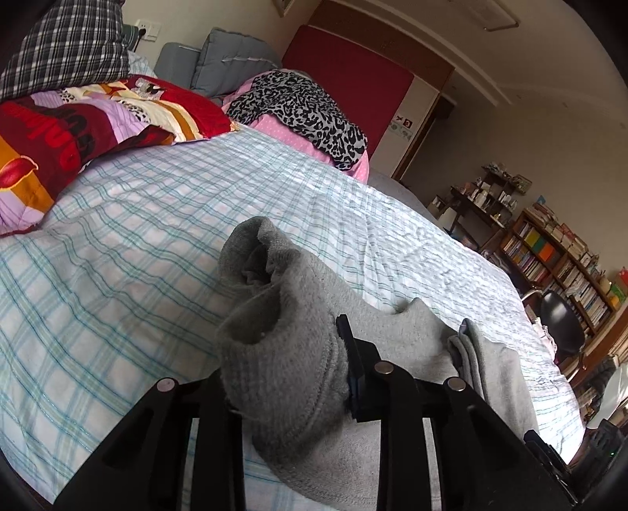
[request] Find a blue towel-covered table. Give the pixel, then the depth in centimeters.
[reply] The camera can't see the blue towel-covered table from here.
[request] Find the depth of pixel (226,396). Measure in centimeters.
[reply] I'd estimate 6.5 cm.
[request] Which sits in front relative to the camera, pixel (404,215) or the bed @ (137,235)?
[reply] the bed @ (137,235)
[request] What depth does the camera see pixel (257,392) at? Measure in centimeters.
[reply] 6.6 cm or so.
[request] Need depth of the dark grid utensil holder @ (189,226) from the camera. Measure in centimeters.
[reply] I can't answer that: there isn't a dark grid utensil holder in the photo.
